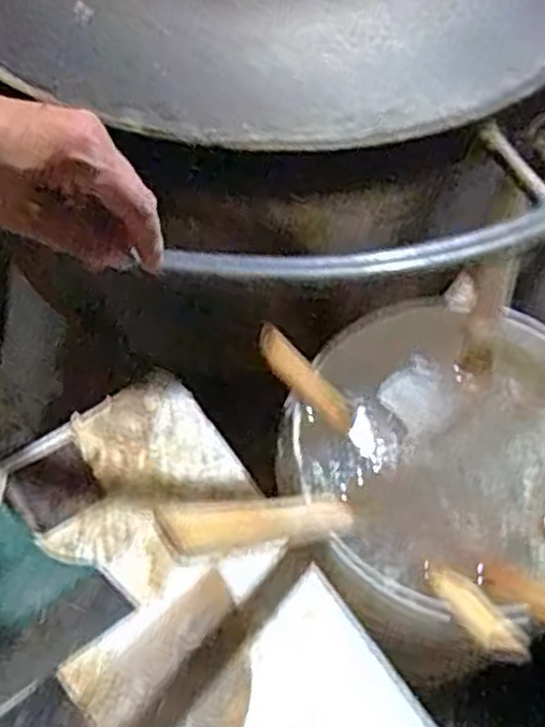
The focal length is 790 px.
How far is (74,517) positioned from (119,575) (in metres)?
0.058

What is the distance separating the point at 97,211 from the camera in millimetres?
401

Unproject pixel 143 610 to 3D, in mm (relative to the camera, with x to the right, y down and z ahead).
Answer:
(-97, 185, 575)

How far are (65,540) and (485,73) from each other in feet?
1.540

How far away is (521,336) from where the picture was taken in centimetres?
71.7

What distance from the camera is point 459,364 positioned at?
0.737 metres

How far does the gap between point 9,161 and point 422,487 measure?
45.1 cm

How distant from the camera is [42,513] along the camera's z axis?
0.598 metres

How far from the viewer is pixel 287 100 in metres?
0.561

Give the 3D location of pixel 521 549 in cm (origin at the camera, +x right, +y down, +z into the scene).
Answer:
(20.6, 15.6, 66.0)

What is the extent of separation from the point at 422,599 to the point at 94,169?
39.3cm

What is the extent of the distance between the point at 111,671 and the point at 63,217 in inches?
12.90

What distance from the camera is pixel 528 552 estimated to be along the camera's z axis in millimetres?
657

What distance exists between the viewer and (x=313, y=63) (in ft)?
1.909

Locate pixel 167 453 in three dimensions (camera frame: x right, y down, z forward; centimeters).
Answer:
(-8.7, 7.4, 63.7)

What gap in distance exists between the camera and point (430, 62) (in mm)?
604

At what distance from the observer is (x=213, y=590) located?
0.586m
